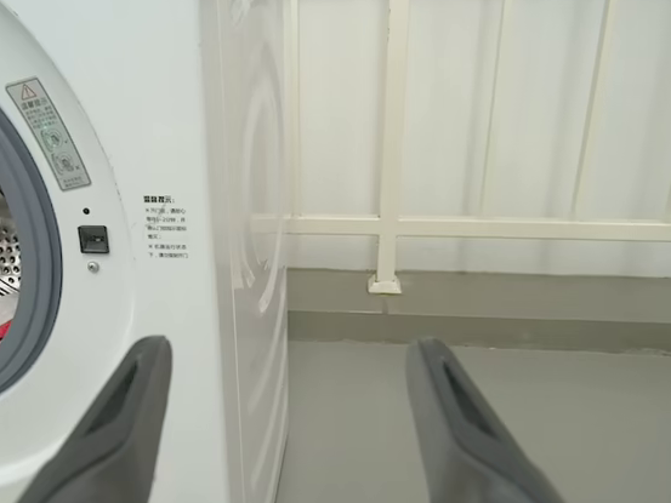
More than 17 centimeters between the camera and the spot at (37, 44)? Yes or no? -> Yes
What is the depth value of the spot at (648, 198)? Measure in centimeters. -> 148 centimeters
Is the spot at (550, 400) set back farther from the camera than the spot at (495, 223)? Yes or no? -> No
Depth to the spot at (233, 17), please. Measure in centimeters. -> 48 centimeters
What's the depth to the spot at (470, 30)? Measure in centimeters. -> 144 centimeters
